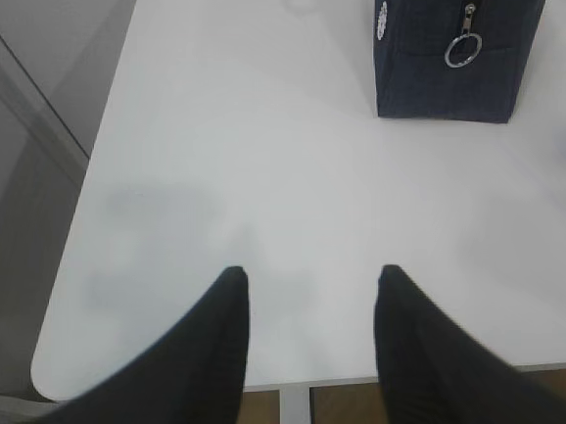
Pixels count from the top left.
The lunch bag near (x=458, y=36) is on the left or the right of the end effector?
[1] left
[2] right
[2]
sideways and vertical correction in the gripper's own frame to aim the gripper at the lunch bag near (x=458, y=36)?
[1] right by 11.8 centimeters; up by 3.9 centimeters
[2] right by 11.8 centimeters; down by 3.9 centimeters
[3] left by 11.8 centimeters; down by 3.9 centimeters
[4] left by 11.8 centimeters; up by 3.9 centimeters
[1]
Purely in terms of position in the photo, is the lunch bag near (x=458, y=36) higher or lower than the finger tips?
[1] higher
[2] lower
[1]
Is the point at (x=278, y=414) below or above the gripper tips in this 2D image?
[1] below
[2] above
[1]
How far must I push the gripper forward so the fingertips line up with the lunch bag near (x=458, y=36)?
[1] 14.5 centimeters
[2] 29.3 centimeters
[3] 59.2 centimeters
[2]
